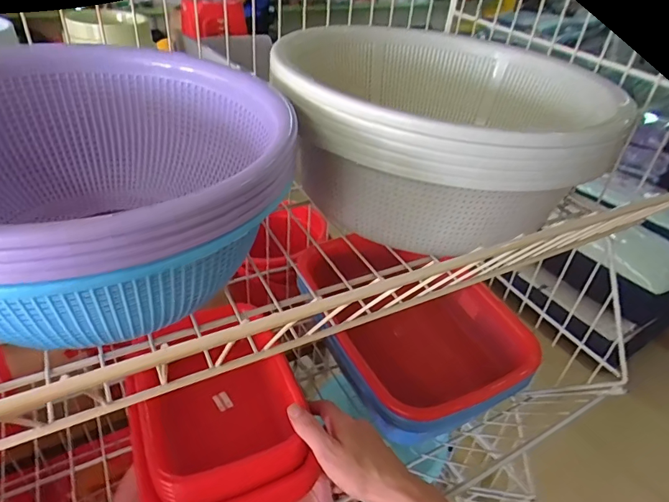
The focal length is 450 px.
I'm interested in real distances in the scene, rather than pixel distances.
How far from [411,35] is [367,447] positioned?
47.2 centimetres

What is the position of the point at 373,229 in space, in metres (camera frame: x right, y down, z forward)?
(0.034, -0.018, 0.390)

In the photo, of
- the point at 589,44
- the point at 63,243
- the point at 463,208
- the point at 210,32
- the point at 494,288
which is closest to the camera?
the point at 63,243

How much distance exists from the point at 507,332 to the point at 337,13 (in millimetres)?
1392

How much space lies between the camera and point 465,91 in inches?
22.38

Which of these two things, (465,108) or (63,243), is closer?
(63,243)

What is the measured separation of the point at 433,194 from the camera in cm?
34.2

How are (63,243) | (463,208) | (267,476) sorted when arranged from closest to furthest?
(63,243)
(463,208)
(267,476)

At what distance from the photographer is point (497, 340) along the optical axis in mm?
647

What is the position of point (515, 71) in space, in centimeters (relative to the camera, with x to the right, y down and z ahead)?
(21.3, -21.1, 53.4)

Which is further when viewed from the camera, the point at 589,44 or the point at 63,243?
the point at 589,44

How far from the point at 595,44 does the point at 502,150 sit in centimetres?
32.4

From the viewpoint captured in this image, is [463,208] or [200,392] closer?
[463,208]

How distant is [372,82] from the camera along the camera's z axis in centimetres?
56.2

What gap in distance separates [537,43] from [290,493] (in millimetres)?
564

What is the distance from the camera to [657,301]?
5.058 feet

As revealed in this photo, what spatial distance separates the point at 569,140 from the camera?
0.440 meters

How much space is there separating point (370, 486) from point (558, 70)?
0.471m

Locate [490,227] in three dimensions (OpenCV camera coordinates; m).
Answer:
(0.126, -0.019, 0.368)

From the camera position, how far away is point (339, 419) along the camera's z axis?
463mm

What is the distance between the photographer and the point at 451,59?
564 millimetres

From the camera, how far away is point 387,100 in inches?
22.57

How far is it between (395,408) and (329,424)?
0.087 metres
